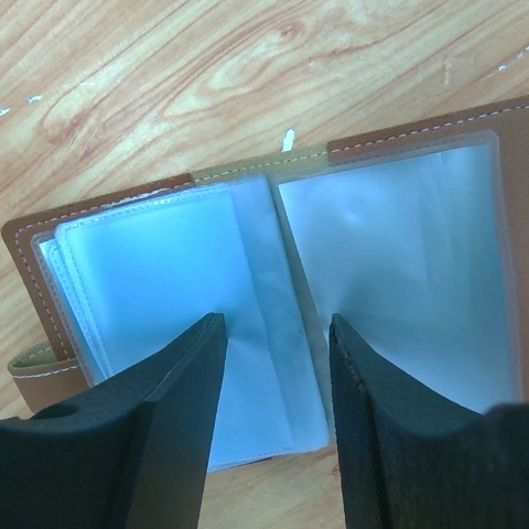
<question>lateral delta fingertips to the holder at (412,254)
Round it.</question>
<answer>right: 4 centimetres</answer>
